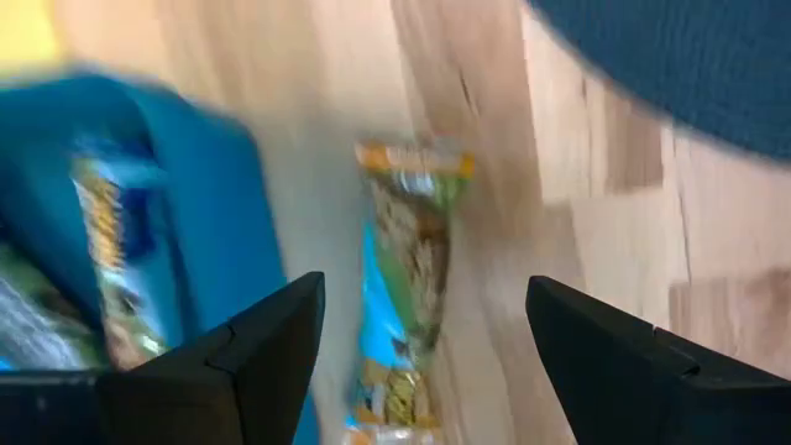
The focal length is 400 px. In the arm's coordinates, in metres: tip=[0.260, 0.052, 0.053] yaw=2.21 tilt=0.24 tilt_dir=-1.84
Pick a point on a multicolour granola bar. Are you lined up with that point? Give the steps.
Multicolour granola bar: pixel (404, 291)
Spot straight below the gripper: (442, 258)
Offset right in the picture ~ -0.014 m
Offset up in the picture ~ -0.012 m
Picture right, in the arm's axes = (cos(yaw), sin(yaw)) = (cos(2.21), sin(2.21)) = (-0.597, 0.803)
Picture up, in the arm's axes = (-sin(yaw), cos(yaw)) = (-0.803, -0.597)
Move = offset right * picture right + offset up * picture up = -0.014 * (-0.597, 0.803) + (-0.012) * (-0.803, -0.597) = (0.018, -0.004) m
New position = tip + move = (0.260, 0.052) + (0.018, -0.004) = (0.278, 0.048) m
Distance to move = sqrt(0.018**2 + (-0.004)**2) = 0.018 m
Lined up (within 0.02 m)? 0.018 < 0.02, so yes
